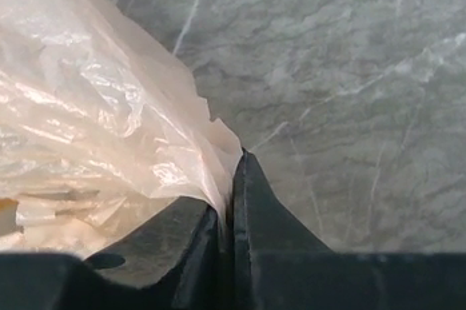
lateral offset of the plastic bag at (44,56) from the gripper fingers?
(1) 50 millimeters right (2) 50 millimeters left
2
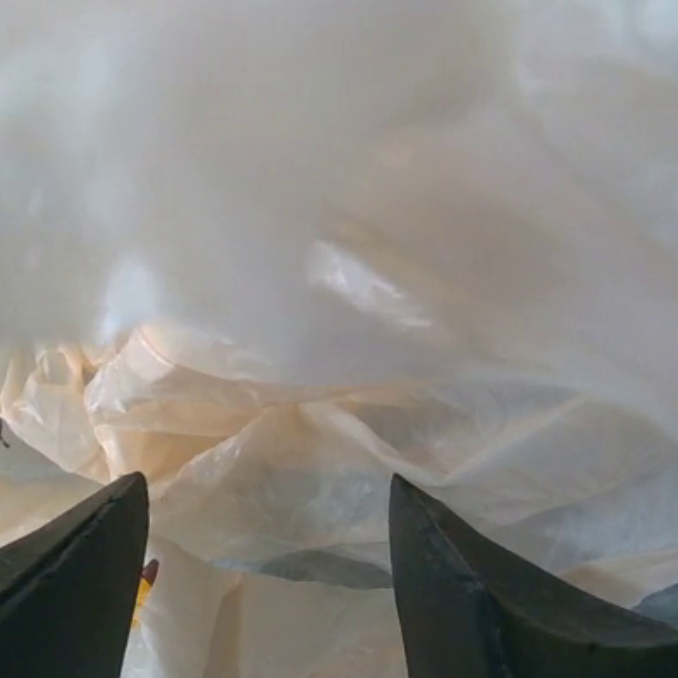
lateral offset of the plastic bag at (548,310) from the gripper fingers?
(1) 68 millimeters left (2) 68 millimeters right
2
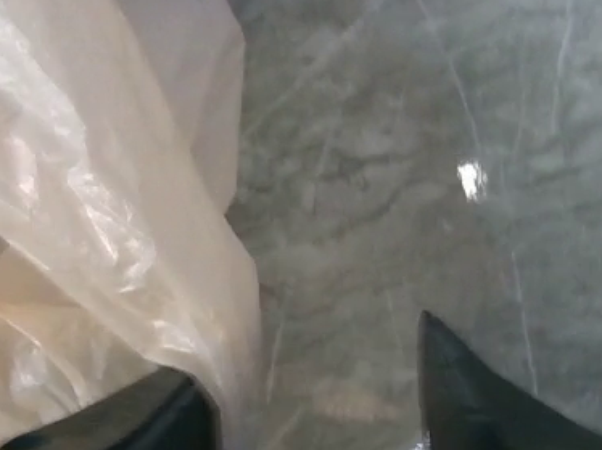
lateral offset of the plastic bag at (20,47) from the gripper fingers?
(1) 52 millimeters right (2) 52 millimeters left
2
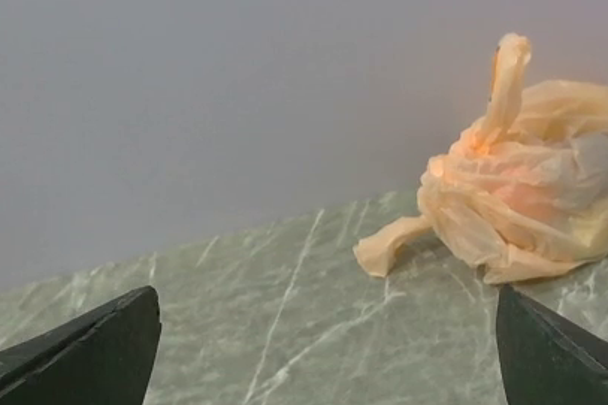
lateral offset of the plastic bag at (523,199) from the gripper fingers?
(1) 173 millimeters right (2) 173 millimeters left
1
